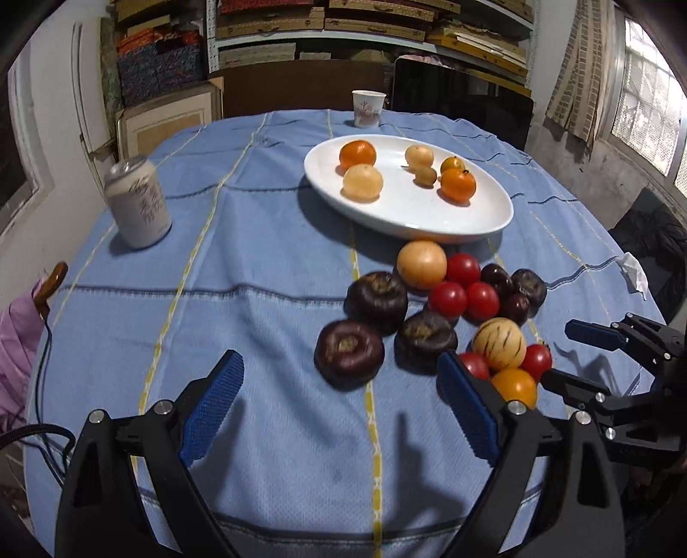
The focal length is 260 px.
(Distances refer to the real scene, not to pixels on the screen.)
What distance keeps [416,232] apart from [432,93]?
1337mm

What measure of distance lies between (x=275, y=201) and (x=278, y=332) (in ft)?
0.56

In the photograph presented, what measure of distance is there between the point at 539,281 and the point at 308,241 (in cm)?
22.3

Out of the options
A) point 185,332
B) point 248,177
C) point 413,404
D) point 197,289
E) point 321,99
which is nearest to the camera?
point 413,404

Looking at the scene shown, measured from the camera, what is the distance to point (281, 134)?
17.95 inches

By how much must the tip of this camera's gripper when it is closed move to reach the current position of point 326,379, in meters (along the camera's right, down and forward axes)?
(-0.008, 0.024, 0.025)

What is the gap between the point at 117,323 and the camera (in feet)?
0.54

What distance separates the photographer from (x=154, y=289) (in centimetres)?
19.4

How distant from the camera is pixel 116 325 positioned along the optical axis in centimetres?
16.4

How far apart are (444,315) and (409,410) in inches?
2.81

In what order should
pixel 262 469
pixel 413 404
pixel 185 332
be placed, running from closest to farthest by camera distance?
pixel 262 469
pixel 413 404
pixel 185 332

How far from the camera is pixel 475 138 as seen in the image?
0.55 metres

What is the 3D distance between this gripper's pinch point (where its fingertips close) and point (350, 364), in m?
0.02

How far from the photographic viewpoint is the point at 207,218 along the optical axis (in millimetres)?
261

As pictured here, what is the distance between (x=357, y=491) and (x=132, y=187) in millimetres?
297

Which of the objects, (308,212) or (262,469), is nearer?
(262,469)

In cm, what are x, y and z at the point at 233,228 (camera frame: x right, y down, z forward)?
(-10.6, -5.5, 24.5)

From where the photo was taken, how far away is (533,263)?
9.45 inches

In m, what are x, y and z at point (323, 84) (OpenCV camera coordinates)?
(-0.081, -0.993, 1.049)

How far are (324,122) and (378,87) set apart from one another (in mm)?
902

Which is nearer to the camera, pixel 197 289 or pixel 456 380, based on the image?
pixel 456 380

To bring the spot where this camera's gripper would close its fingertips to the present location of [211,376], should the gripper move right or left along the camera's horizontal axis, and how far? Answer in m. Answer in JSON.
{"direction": "left", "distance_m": 0.049}

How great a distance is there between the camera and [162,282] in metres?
0.20

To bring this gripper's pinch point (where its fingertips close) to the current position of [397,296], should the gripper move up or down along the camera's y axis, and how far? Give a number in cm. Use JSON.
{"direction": "up", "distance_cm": 2.5}

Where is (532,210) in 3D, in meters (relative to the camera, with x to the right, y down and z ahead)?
(0.310, -0.117, 0.330)

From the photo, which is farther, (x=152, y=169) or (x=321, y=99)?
(x=321, y=99)

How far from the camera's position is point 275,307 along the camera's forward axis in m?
0.19
